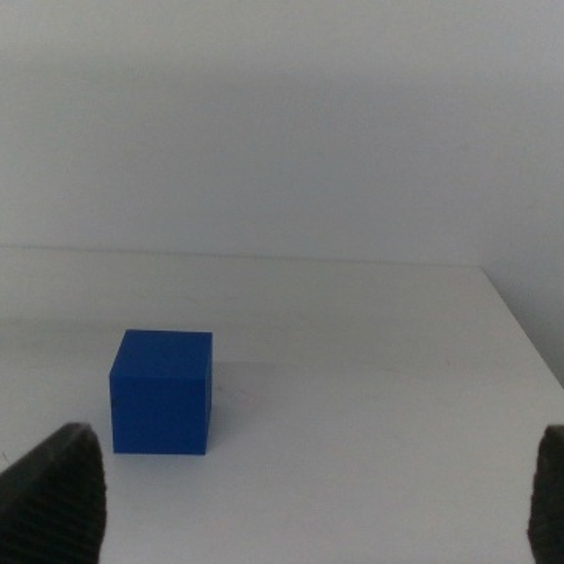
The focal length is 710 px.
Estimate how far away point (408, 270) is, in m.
0.66
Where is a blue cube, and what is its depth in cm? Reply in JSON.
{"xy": [162, 370], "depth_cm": 37.7}
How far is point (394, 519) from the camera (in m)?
0.35
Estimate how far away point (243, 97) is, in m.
0.61
